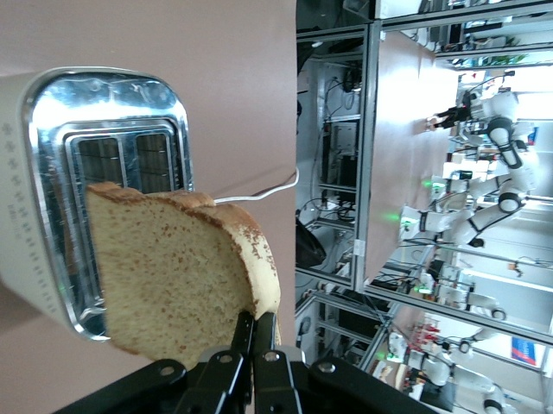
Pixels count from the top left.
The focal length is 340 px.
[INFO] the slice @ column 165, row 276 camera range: 17.5 centimetres
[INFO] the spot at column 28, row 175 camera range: 24.6 centimetres
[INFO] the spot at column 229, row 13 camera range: 61.4 centimetres
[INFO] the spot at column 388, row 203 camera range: 171.4 centimetres
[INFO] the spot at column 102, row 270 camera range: 20.3 centimetres
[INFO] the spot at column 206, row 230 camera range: 15.6 centimetres
